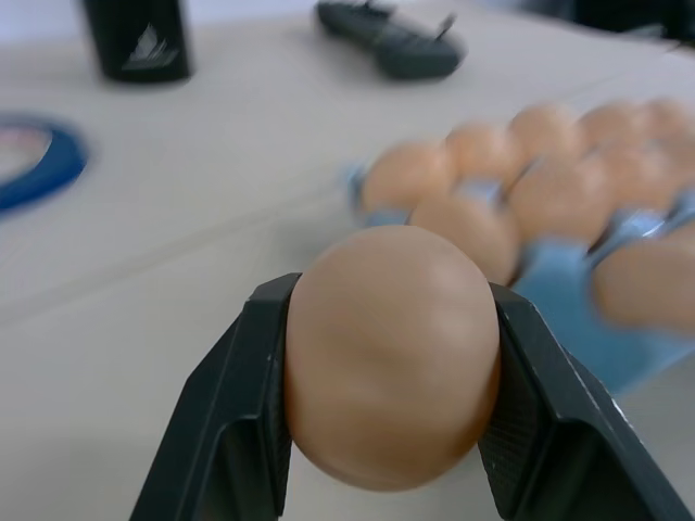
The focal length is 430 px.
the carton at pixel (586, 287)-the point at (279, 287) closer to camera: The point at (279, 287).
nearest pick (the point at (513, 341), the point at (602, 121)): The point at (513, 341).
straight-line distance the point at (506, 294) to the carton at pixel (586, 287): 8.5 cm.
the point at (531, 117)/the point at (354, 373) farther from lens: The point at (531, 117).
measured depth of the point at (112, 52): 34.8 cm.
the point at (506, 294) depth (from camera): 8.0 cm.
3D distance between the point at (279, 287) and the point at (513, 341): 4.3 cm.
